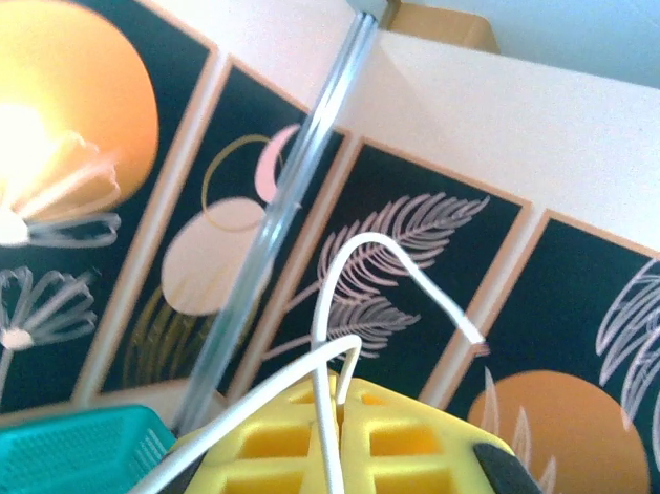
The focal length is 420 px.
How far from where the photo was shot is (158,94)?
56.4 centimetres

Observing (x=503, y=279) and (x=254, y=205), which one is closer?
(x=503, y=279)

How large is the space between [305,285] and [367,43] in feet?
1.57

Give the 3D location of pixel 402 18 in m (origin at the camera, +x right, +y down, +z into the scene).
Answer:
(0.433, -1.367, 2.468)

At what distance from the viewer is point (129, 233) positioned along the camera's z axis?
24.65 inches

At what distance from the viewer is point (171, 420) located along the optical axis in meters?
0.91

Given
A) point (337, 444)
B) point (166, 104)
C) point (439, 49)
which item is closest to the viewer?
point (337, 444)

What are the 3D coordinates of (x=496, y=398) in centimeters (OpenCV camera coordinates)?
(25.3, 22.9, 62.5)

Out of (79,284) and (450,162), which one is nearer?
(79,284)

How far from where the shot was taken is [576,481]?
22.26 inches

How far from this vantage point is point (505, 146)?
650 millimetres

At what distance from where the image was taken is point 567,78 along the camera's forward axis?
0.61 metres

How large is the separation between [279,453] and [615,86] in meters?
0.70

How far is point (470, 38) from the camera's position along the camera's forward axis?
2254 millimetres

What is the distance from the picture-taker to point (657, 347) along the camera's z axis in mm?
533

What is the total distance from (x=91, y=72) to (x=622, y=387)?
0.78m

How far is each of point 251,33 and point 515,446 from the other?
73.5 centimetres

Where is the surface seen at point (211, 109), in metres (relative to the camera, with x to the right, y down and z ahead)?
(-0.183, -0.212, 0.637)

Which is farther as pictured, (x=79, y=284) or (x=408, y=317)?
(x=408, y=317)

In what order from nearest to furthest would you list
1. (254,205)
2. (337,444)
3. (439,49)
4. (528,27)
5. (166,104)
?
(337,444)
(166,104)
(439,49)
(254,205)
(528,27)

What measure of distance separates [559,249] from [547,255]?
0.74 inches

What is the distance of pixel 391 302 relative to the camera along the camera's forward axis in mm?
726

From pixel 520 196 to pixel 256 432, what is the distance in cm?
64.8
